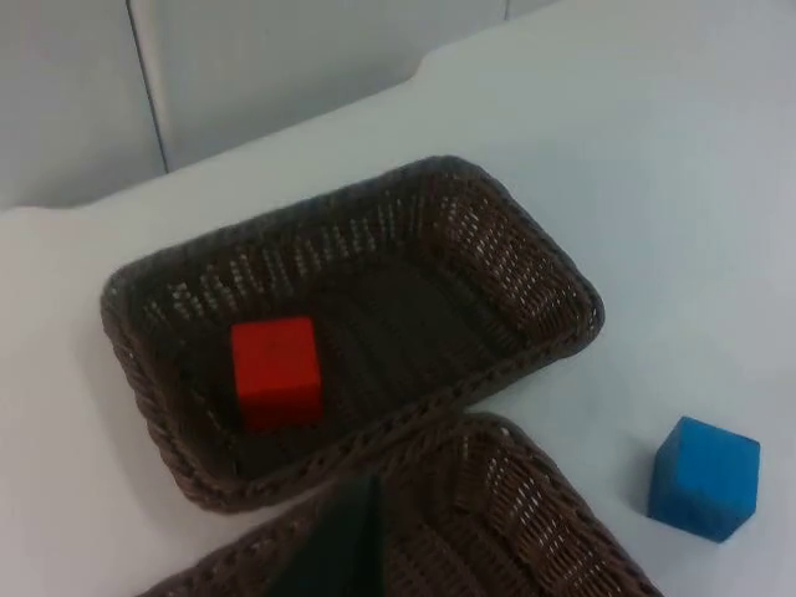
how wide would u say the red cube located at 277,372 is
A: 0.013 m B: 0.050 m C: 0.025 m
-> B
